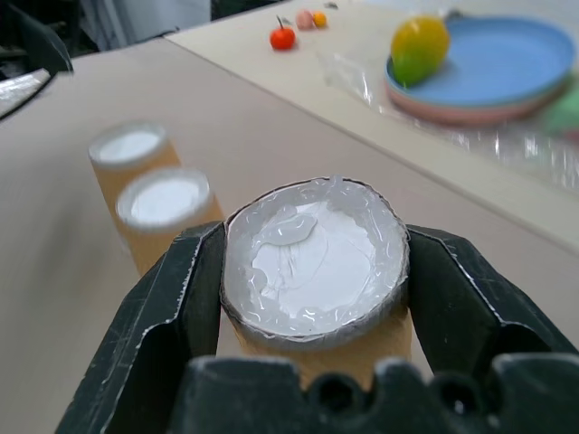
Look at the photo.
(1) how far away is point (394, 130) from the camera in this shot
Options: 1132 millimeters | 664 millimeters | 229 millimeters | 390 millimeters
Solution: 390 millimeters
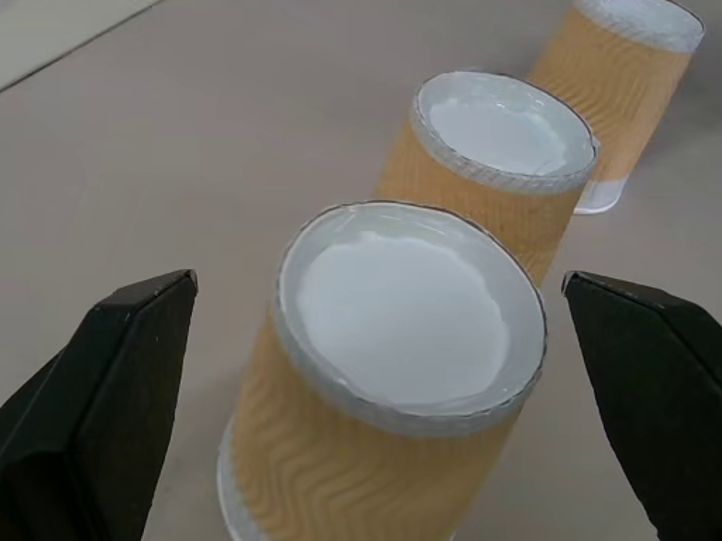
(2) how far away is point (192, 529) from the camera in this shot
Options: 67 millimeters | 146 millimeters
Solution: 146 millimeters
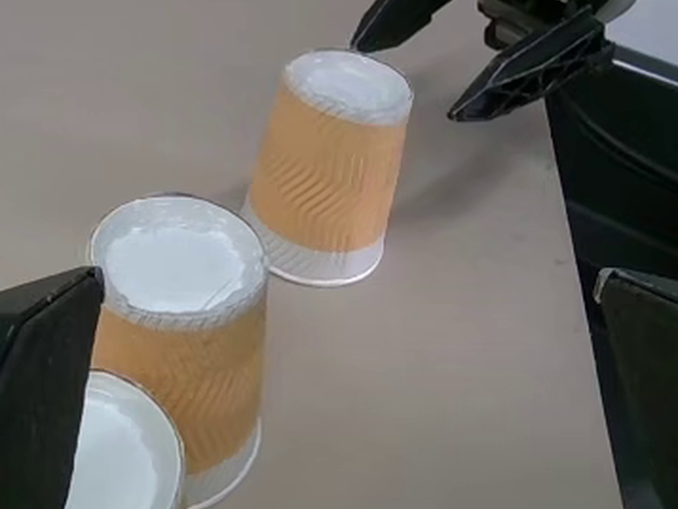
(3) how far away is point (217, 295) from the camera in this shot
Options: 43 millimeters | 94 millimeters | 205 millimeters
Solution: 205 millimeters
